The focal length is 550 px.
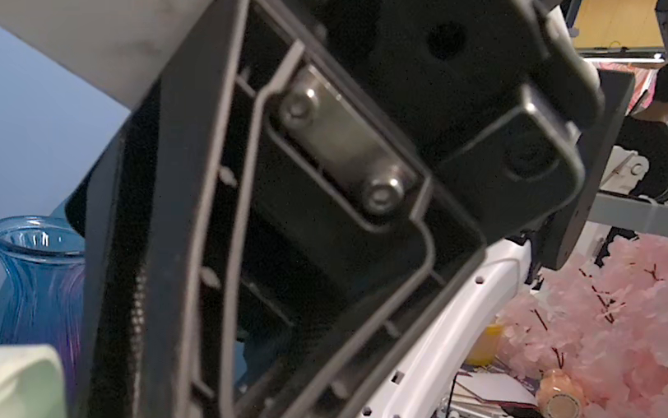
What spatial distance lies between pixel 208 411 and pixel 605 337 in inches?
38.23

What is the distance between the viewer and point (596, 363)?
93.1 centimetres

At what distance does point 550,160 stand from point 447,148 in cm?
1.8

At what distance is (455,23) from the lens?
0.113 meters

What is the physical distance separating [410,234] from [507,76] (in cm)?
3.3

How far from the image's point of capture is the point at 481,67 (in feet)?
0.377

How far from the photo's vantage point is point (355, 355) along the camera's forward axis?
0.094m

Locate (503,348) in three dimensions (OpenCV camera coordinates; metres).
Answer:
(0.270, 0.232, 1.050)

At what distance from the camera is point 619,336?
926mm

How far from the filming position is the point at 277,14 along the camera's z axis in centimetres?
9.8

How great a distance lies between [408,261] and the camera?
0.105 m

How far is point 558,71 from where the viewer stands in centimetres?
12.1

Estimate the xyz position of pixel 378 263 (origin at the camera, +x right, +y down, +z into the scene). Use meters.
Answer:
(0.007, 0.010, 0.105)

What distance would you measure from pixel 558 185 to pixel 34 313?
418 mm

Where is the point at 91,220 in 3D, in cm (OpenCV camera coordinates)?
(-4.6, 0.2, 9.9)

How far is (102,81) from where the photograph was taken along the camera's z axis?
11.0 cm
